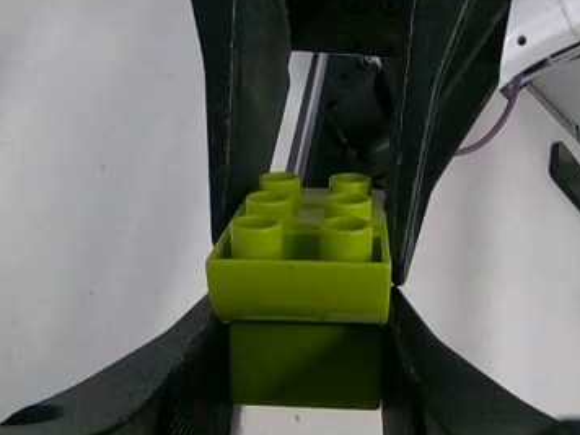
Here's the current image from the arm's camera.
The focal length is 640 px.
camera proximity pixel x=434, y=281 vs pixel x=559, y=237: Pixel x=434, y=281.
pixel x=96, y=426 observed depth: 7.1 cm.
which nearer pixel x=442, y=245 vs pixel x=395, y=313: Pixel x=395, y=313.
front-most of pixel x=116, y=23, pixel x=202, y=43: Pixel x=202, y=43.
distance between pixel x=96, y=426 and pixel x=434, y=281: 58.2 cm.
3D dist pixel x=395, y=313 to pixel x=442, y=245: 55.1 cm.
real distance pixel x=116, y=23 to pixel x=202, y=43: 36.1 cm.
